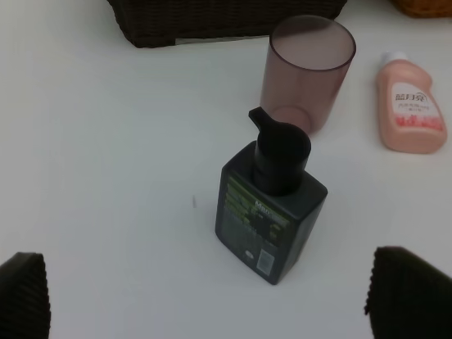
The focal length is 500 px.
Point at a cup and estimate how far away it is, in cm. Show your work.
Pixel: (310, 48)
Edge pixels: (267, 54), (340, 85)
Apparent span = √((340 - 267)² + (85 - 54)²) = 79 px
Actual span ≈ 6.8 cm
Depth = focal length × actual span / apparent span = 500 × 6.8 / 79 = 43.0 cm
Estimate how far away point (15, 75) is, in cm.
54.0
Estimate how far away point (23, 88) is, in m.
0.529
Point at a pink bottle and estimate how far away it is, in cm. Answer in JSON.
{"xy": [413, 128], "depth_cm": 45.9}
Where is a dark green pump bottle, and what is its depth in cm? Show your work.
Pixel: (270, 200)
Edge pixels: (222, 174), (315, 219)
Apparent span = √((315 - 222)² + (219 - 174)²) = 103 px
Actual span ≈ 6.9 cm
Depth = focal length × actual span / apparent span = 500 × 6.9 / 103 = 33.5 cm
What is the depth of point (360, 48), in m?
0.582
